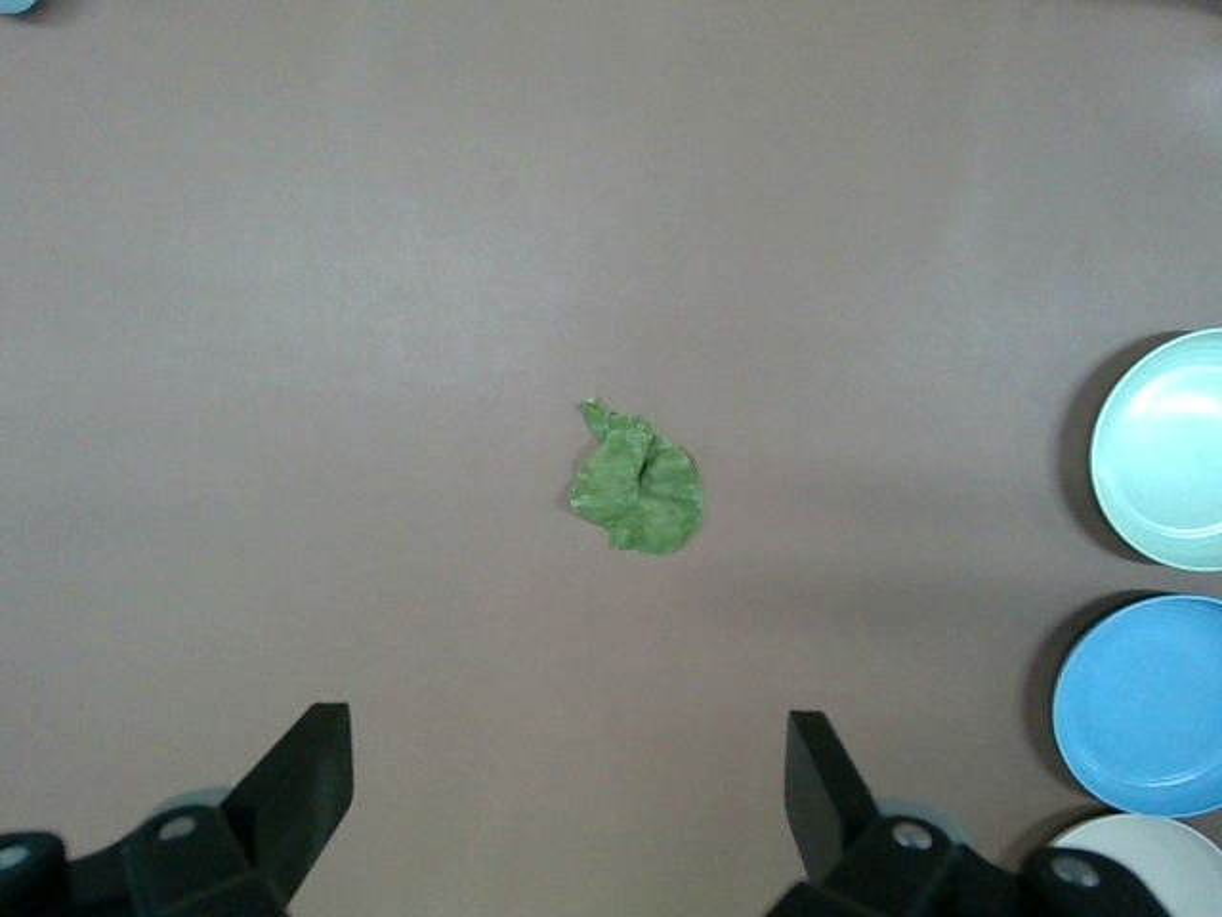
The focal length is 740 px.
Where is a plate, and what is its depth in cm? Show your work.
Pixel: (1156, 444)
Opposite edges: (1156, 348), (1156, 558)
Apparent size = 558 - 348 = 210 px
Physical size ~ 17.5 cm
Depth = focal length * physical size / apparent size = 740 * 17.5 / 210 = 61.7 cm
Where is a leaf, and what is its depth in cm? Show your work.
Pixel: (638, 488)
Opposite edges: (632, 549), (645, 422)
Apparent size = sqrt((645 - 632)**2 + (549 - 422)**2) = 128 px
Physical size ~ 11.0 cm
Depth = focal length * physical size / apparent size = 740 * 11.0 / 128 = 63.6 cm
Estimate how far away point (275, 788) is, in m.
0.12
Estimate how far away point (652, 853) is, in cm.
67.0
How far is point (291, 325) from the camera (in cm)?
62.5
